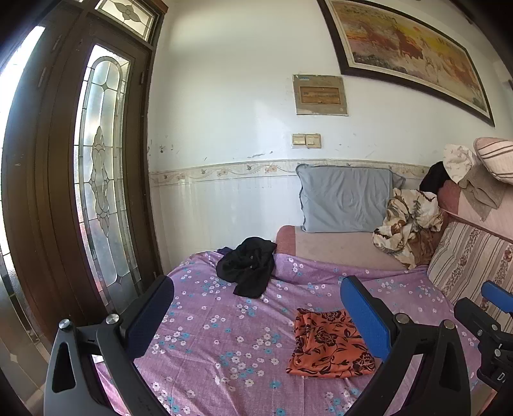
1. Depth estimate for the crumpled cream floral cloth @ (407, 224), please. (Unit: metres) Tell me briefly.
The estimated depth of the crumpled cream floral cloth @ (407, 224) from the camera is 0.818 metres.
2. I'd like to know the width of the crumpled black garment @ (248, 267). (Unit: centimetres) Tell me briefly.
The estimated width of the crumpled black garment @ (248, 267) is 25.9 centimetres.
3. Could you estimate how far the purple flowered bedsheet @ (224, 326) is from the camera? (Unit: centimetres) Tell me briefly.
The estimated depth of the purple flowered bedsheet @ (224, 326) from the camera is 60.1 centimetres.
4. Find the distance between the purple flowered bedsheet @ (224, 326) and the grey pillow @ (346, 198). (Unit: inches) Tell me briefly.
The distance from the purple flowered bedsheet @ (224, 326) to the grey pillow @ (346, 198) is 33.7 inches.
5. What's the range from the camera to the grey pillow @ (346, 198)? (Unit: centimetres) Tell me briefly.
The grey pillow @ (346, 198) lies at roughly 98.0 centimetres from the camera.
